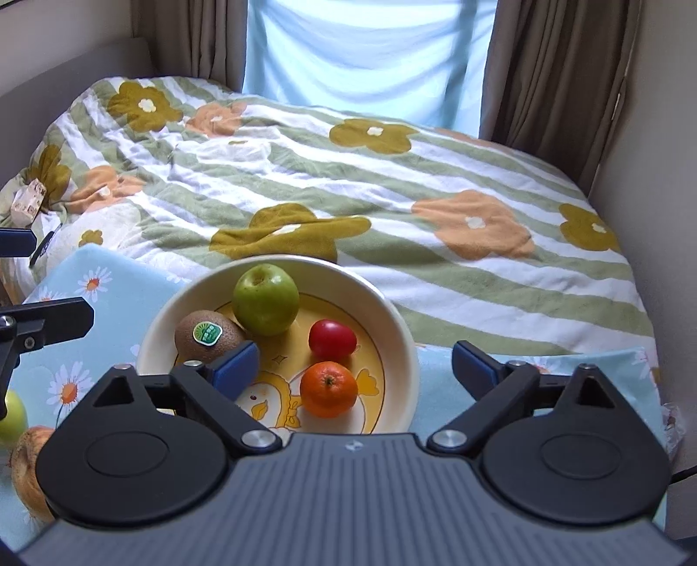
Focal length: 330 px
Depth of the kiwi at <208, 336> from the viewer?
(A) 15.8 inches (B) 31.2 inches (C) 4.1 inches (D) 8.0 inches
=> D
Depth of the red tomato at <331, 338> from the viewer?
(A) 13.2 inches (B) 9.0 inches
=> B
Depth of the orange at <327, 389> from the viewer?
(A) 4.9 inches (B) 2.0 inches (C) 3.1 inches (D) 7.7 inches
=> D
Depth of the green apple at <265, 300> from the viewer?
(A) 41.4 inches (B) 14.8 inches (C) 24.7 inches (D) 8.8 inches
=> D
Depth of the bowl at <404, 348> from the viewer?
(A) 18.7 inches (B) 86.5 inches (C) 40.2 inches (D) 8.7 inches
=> D
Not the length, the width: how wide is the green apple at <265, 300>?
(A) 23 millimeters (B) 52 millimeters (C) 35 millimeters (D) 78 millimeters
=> B
